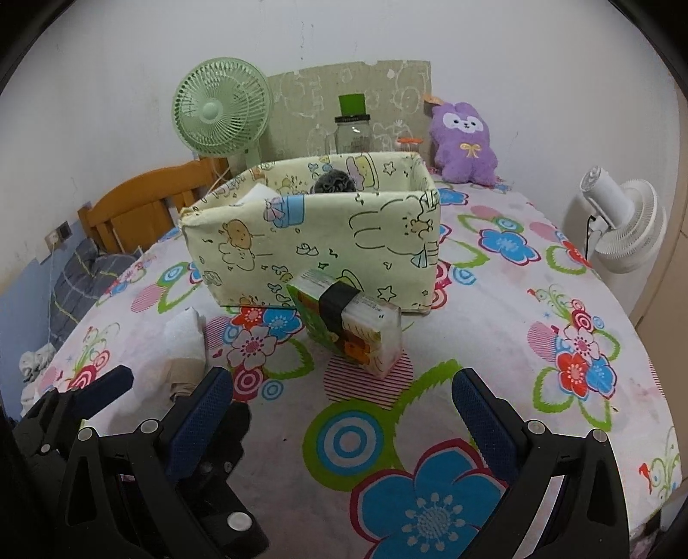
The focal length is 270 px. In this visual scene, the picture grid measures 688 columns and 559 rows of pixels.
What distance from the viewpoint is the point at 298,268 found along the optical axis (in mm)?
186

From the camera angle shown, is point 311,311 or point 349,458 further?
point 311,311

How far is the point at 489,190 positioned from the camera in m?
0.426

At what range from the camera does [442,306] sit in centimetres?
20.5

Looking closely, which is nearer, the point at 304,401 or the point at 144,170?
the point at 304,401

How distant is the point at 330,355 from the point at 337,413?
1.80 inches

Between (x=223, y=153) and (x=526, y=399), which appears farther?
(x=223, y=153)

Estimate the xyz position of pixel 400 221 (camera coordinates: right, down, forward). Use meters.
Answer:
(0.034, -0.043, 0.150)

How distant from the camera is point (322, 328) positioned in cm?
16.5

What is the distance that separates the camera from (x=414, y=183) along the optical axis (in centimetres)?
21.7

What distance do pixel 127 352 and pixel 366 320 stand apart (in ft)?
0.805

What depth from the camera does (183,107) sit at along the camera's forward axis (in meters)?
0.349

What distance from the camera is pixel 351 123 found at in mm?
428

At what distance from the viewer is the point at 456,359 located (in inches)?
6.46

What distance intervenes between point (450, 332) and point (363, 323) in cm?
8.7

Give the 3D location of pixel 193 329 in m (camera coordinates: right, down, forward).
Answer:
(-0.125, 0.029, 0.197)

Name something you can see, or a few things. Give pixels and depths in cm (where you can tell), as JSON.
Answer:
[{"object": "dark ball", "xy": [334, 183], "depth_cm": 22.8}, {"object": "purple plush", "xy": [465, 142], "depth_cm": 42.1}, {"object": "white fan", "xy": [624, 228]}, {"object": "flowered cloth", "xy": [538, 344], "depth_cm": 15.8}]

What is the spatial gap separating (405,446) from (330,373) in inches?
2.72
